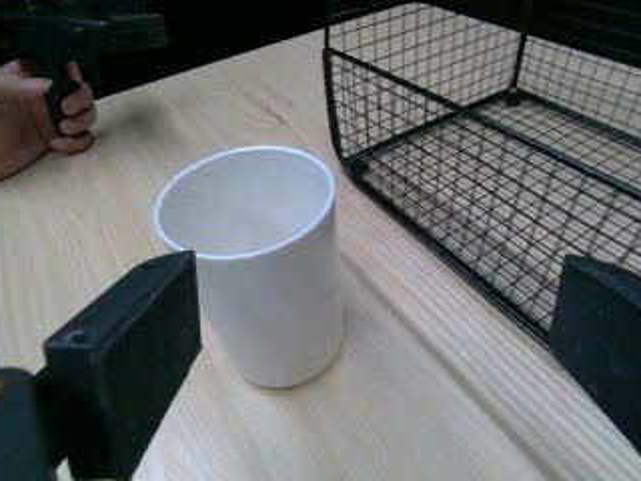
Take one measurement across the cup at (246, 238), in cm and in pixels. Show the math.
Physical size ≈ 11.4 cm
Edge pixels: (240, 149), (256, 383)
Apparent size = √((256 − 240)² + (383 − 149)²) = 235 px
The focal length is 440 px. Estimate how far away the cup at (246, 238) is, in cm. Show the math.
Depth = focal length × physical size / apparent size = 440 × 11.4 / 235 = 21.3 cm
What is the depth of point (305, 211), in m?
0.220
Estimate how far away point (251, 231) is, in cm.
23.0
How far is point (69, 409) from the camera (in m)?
0.061
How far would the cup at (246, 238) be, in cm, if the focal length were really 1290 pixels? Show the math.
Depth = focal length × physical size / apparent size = 1290 × 11.4 / 235 = 62.6 cm
